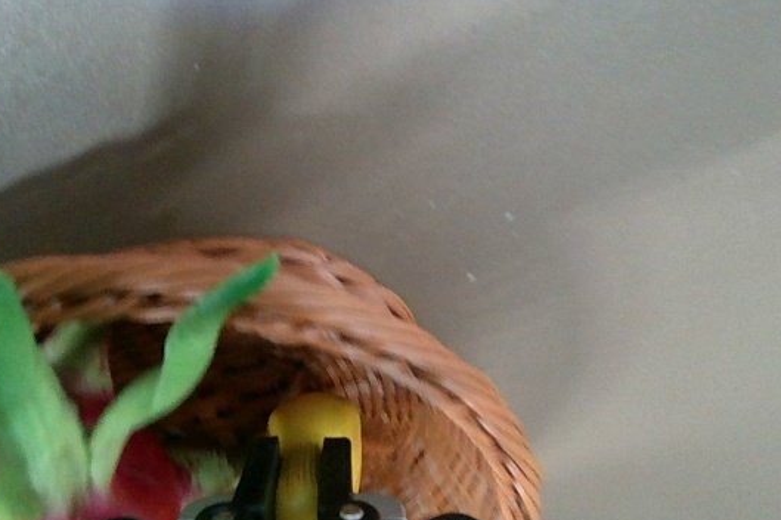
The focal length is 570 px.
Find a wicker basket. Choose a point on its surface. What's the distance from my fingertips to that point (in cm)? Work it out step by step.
Where the fingertips would meet: pixel (300, 468), depth ≈ 16.4 cm
Wicker basket: pixel (440, 405), depth ≈ 16.4 cm
Forward = object depth - fingertip depth = 16.4 - 16.4 = 0.0 cm
Right of the fingertips ≈ 4.0 cm
Down from the fingertips ≈ -1.8 cm
Straight-line distance = sqrt(forward^2 + right^2 + down^2) = sqrt(0.0^2 + 4.0^2 + (-1.8)^2) = 4.4 cm
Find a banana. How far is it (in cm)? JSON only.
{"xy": [306, 473], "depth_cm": 14.6}
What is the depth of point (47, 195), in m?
0.195
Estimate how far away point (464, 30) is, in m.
0.168
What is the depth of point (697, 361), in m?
0.253
